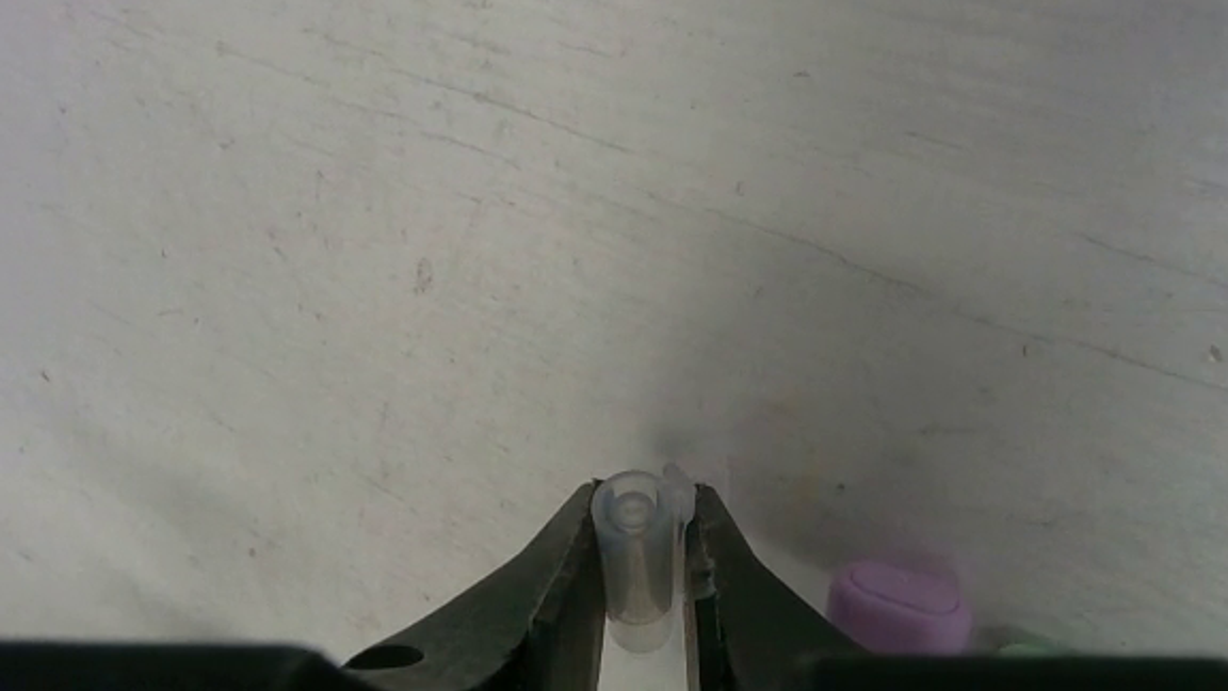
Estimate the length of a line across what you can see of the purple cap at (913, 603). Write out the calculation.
Real size ≈ 2.3 cm
Edges: (828, 603), (966, 603)
Apparent size = 966 - 828 = 138 px
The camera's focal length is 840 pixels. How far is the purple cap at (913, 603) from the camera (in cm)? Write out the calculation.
Distance = focal length * real size / apparent size = 840 * 2.3 / 138 = 14.0 cm
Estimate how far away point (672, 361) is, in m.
0.158
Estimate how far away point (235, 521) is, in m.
0.242
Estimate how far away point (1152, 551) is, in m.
0.131
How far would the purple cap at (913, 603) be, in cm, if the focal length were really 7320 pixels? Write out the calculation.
Distance = focal length * real size / apparent size = 7320 * 2.3 / 138 = 122.0 cm
